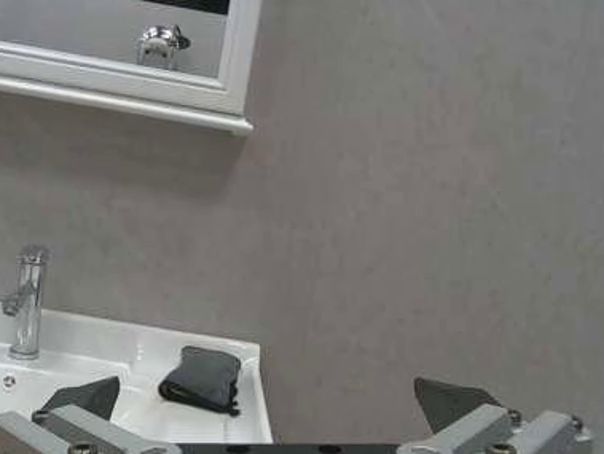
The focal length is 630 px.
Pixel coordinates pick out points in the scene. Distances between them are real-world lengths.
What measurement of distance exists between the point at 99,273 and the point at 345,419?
20.23 inches

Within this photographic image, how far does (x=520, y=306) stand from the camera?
1156 mm

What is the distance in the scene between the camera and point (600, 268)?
3.833 feet

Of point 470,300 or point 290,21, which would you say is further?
point 470,300

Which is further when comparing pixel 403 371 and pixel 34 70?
pixel 403 371

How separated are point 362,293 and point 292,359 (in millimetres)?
171

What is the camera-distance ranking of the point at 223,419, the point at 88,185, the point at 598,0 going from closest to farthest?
the point at 223,419
the point at 88,185
the point at 598,0

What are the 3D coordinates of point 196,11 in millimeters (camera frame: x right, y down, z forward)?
(-165, -336, 971)

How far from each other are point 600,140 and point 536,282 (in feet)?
0.888

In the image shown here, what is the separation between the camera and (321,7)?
1.064 meters

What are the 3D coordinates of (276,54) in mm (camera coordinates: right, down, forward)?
(-45, -290, 1061)

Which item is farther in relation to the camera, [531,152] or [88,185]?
[531,152]

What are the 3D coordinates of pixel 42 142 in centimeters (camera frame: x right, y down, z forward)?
(-44.0, -14.4, 102.1)

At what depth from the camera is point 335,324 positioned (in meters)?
1.117

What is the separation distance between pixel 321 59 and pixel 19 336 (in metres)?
0.683

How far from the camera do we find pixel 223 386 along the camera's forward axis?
952mm

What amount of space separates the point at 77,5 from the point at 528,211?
0.834m

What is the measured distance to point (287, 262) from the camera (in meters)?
1.096

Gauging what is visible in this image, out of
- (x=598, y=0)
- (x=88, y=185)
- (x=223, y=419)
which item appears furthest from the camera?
(x=598, y=0)

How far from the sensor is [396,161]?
43.48 inches

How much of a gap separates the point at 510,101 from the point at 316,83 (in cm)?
33.9

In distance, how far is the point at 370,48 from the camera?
108.1 cm

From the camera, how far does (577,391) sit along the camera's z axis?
1.185 meters
